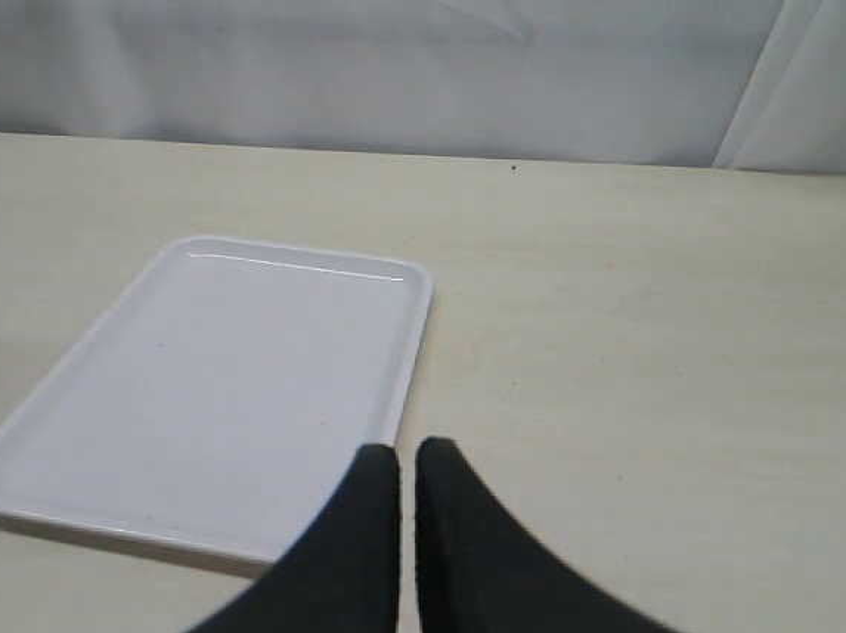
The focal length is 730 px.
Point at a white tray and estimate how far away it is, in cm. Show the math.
Pixel: (207, 413)
Edges: (59, 362), (397, 424)
Size in pixels = sqrt((397 - 59)^2 + (424 - 362)^2) = 344 px
Physical size: about 19.6 cm
Depth = focal length * physical size / size in pixels = 730 * 19.6 / 344 = 41.6 cm
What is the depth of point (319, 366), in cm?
43.2
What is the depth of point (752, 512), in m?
0.349
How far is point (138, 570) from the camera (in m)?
0.318
